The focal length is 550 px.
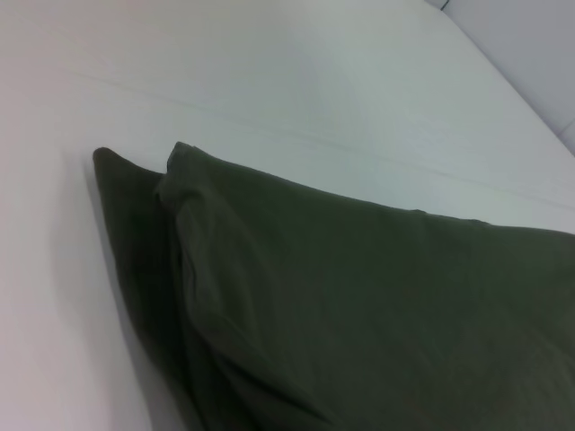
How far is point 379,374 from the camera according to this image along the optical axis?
0.960ft

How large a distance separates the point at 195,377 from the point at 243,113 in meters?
0.23

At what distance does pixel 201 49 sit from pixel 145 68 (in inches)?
3.08

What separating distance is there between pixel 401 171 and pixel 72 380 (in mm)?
357

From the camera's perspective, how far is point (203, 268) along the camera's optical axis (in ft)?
0.84

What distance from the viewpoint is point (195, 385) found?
227 millimetres

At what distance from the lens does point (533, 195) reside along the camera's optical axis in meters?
0.65

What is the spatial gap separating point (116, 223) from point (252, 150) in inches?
5.49

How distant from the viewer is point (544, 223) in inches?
23.84

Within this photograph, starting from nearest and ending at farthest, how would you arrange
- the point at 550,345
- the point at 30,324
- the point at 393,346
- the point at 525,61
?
the point at 30,324 < the point at 393,346 < the point at 550,345 < the point at 525,61

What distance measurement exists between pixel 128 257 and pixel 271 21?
390mm

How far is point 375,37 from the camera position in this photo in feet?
2.41

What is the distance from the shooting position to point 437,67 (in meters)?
0.80

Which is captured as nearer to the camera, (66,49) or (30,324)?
(30,324)

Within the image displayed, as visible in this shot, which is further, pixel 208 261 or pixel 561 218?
pixel 561 218

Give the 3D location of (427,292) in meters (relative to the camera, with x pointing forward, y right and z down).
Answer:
(0.377, 0.100, 0.050)

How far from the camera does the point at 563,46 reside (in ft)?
3.05

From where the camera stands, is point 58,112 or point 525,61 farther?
point 525,61

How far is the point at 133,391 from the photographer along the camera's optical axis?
0.21 metres

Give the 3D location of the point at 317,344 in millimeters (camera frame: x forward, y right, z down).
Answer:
(282, 19, 65)

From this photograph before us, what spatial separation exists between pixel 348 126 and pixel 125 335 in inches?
12.80

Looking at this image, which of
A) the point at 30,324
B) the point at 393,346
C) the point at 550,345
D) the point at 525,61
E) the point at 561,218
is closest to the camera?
the point at 30,324

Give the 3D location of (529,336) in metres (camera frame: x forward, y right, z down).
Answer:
(0.411, 0.184, 0.087)
